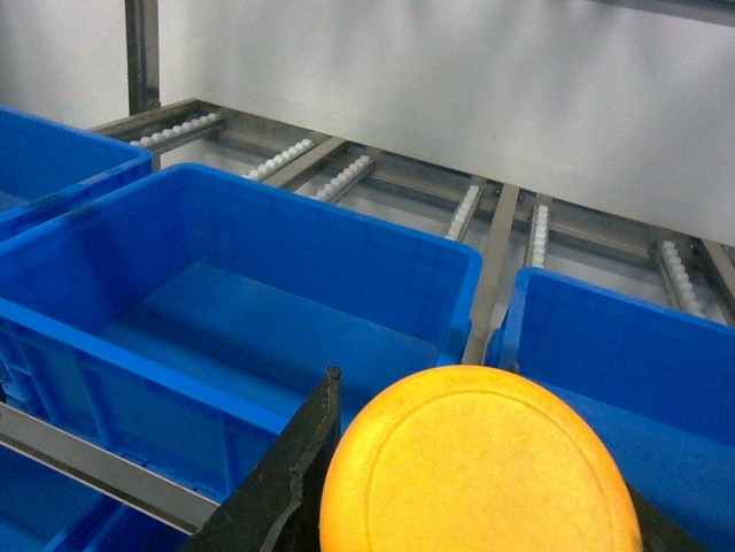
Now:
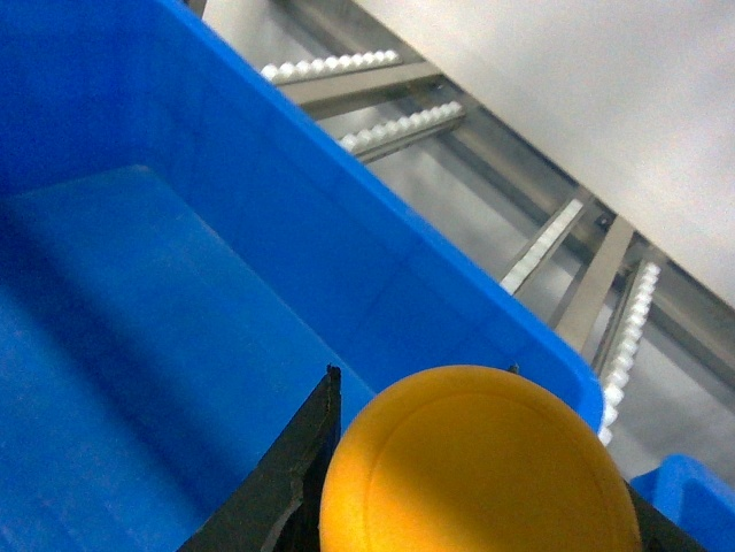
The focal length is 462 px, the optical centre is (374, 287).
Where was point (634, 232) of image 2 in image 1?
[520, 190]
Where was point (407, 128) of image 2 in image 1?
[338, 184]
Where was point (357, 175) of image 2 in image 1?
[327, 208]
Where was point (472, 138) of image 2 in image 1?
[385, 174]
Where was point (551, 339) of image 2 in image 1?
[451, 244]
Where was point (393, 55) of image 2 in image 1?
[308, 142]
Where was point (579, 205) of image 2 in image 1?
[476, 188]
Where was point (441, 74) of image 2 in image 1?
[346, 141]
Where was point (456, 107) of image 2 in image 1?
[365, 158]
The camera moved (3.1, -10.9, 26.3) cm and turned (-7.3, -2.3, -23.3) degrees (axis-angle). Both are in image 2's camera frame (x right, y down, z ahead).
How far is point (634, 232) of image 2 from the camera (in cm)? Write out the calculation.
Same point in image 1: (520, 190)
Lens distortion: small
Without the rotation = (520, 190) rotated by (7.3, 2.3, 23.3) degrees = (584, 200)
Disparity in x = 584 − 634 = -50 px
Pixels from centre = 584 − 374 = 210 px
Depth = (focal length × move right − pixels from centre × move ahead) / disparity = (462 × 3.1 − 210 × 26.3) / (-50) = (1432.2 − 5523) / (-50) = -4090.8 / (-50) = 81.8 cm
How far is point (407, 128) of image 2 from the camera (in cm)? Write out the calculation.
Same point in image 1: (338, 184)
Lens distortion: small
Without the rotation = (338, 184) rotated by (7.3, 2.3, 23.3) degrees = (413, 119)
Disparity in y = 119 − 128 = -9 px, too small to triangulate
Depth ≈ 75.4 cm
